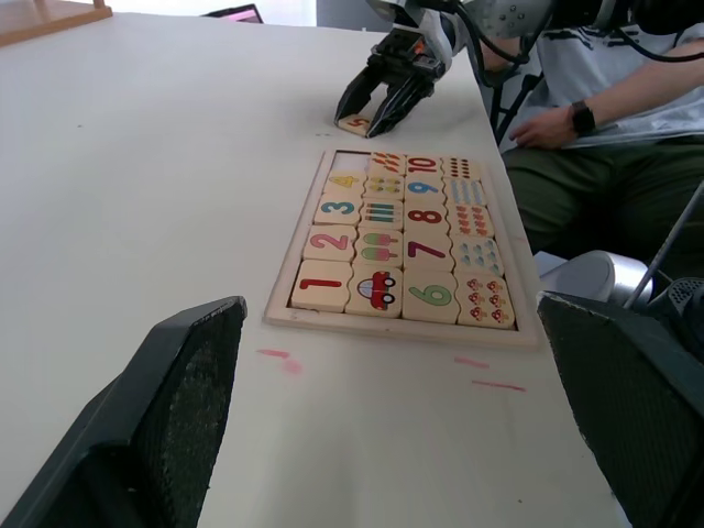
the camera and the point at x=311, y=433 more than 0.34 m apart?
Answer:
no
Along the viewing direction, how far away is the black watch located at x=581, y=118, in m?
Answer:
0.872 m
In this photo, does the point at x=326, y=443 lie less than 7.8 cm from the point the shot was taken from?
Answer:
no
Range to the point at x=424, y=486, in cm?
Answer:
15.5 cm
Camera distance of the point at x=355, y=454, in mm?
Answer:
163 mm
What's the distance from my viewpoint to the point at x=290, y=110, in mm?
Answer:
430 mm
